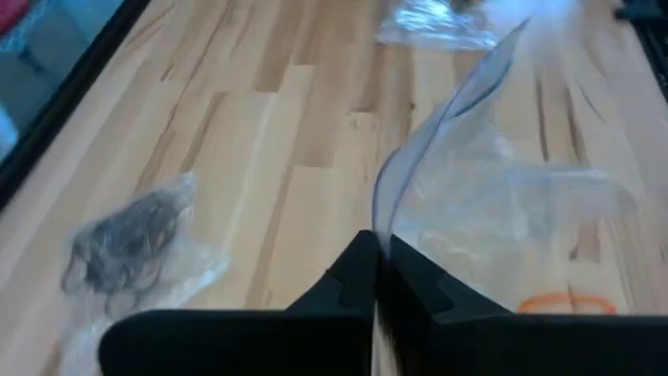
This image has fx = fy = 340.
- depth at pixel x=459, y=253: 12.1 in
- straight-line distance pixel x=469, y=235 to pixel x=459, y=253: 0.8 in
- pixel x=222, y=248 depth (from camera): 13.0 in
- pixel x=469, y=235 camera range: 12.4 in
